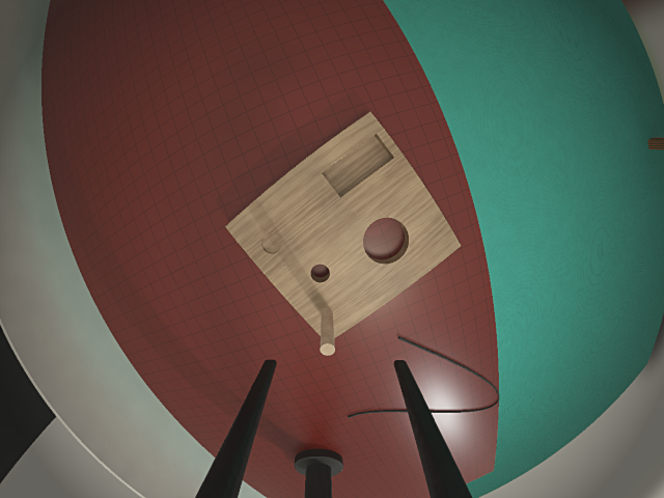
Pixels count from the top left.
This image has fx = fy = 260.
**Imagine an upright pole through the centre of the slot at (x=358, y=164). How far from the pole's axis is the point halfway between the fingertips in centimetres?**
10.9

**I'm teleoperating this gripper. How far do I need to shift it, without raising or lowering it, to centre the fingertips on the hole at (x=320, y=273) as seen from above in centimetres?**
1.2

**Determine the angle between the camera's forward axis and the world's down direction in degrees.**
14

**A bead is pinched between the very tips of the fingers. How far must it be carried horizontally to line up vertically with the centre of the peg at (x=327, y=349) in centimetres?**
5.3

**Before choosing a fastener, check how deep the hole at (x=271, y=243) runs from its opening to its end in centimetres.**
0.3

